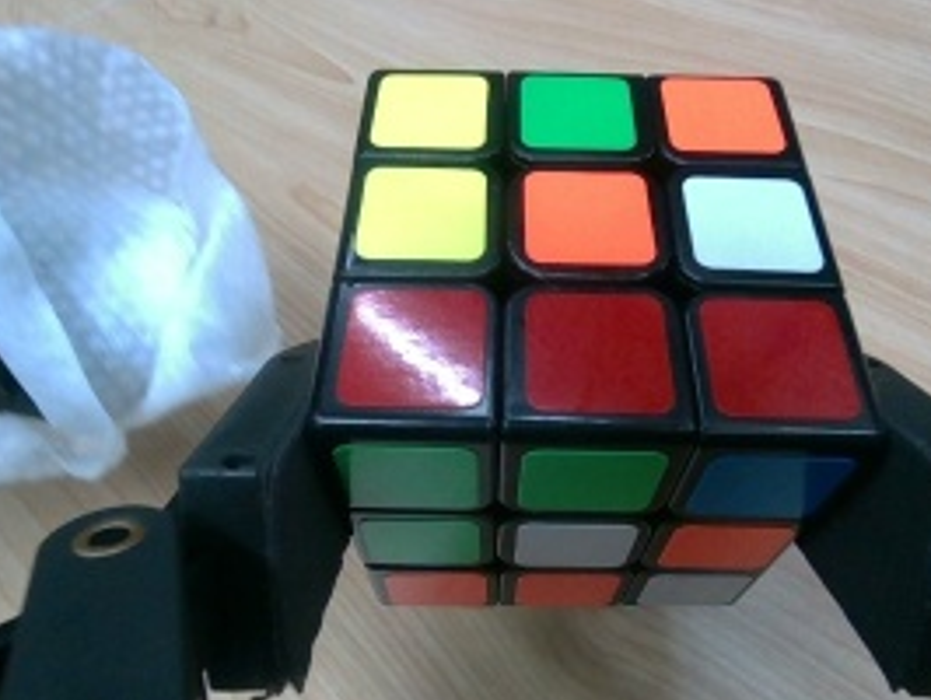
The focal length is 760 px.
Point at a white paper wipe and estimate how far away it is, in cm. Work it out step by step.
Location: (103, 236)
Endpoints: (50, 473), (91, 45)
Apparent size = sqrt((91 - 50)**2 + (473 - 45)**2) = 430 px
Actual size ~ 7.6 cm
Distance = focal length * actual size / apparent size = 760 * 7.6 / 430 = 13.4 cm
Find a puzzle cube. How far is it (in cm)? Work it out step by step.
Location: (593, 411)
Endpoints: (323, 337), (855, 337)
Apparent size = 855 - 323 = 532 px
Actual size ~ 5.0 cm
Distance = focal length * actual size / apparent size = 760 * 5.0 / 532 = 7.1 cm
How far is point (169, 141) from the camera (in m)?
0.139
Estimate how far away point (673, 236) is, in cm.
7.7
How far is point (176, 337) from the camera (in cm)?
12.9
